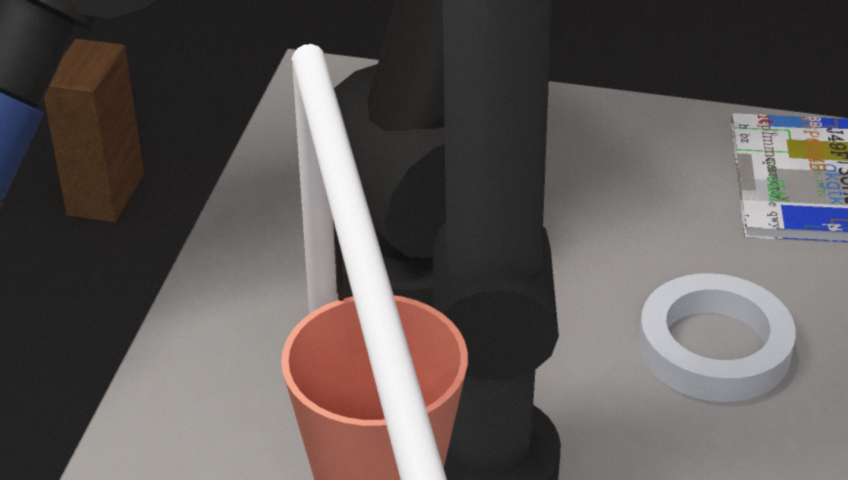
How much distance separates the camera from the cup at (350, 388), in cm? Leave out the unit.
Answer: 70.5
How much distance separates the camera from pixel (670, 318), in cm? Leave out the unit.
Answer: 115.9
How much distance separates the camera from pixel (606, 166), in cm? Leave out the unit.
Answer: 131.8
How much distance separates the camera from pixel (332, 134), in cm? Leave out the unit.
Answer: 62.6
How much distance separates the camera from pixel (532, 113), in cm? Leave out the unit.
Answer: 83.2
How much distance separates the camera from pixel (314, 296), in cm? Leave out the unit.
Answer: 76.5
Okay, pixel (521, 235) versus pixel (437, 15): which one's closer to the camera?
Answer: pixel (521, 235)
Between pixel (437, 15) and the cup at (350, 388), what's the distance, in cm? Leave out the unit.
Answer: 42.0
